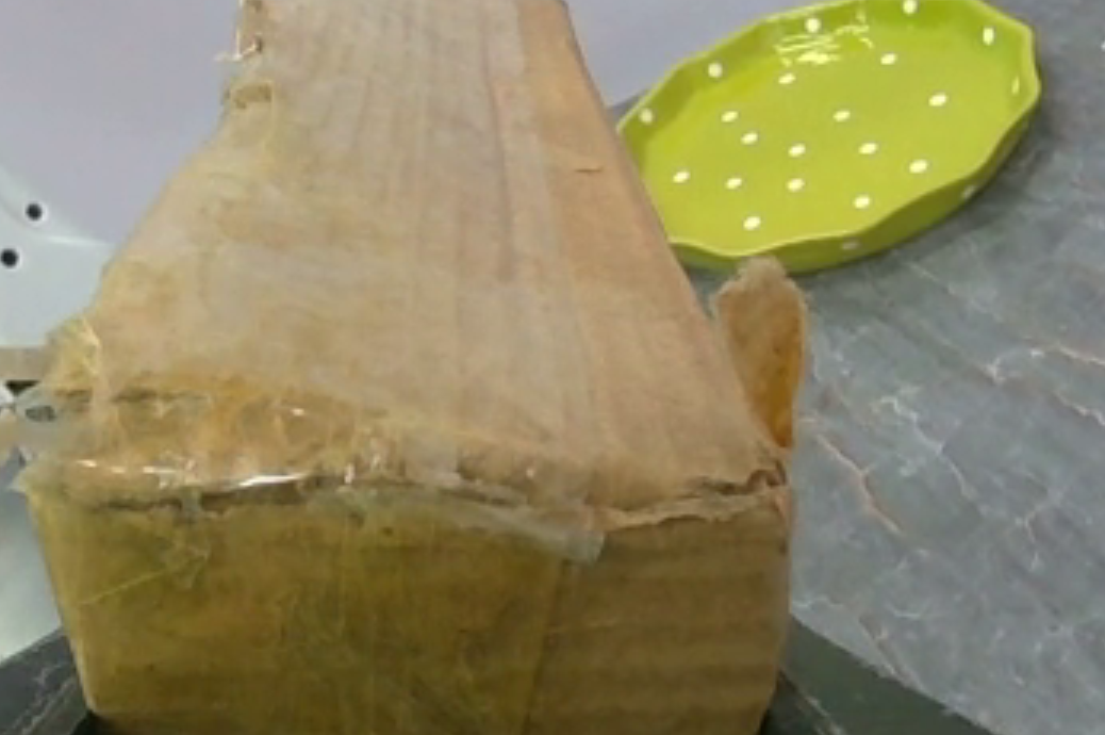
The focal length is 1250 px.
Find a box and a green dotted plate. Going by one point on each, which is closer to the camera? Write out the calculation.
Box: at (413, 576), depth: about 8.6 cm
Green dotted plate: at (844, 123), depth: about 57.5 cm
Comparison: 8.6 < 57.5
Answer: box
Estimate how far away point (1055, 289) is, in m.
0.461
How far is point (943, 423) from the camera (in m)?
0.438
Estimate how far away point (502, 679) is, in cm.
9.0
